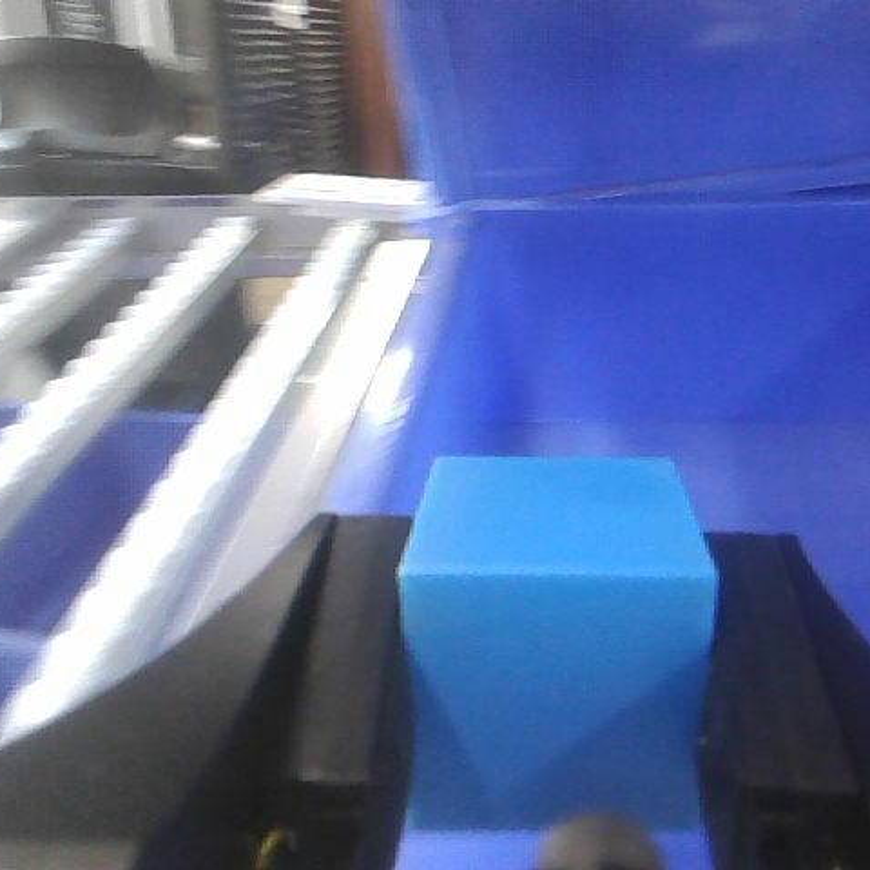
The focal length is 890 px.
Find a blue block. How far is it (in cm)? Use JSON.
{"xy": [559, 579], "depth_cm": 9.7}
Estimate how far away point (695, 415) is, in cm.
64.9
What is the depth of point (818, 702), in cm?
8.4
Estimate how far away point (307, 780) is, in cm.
8.1
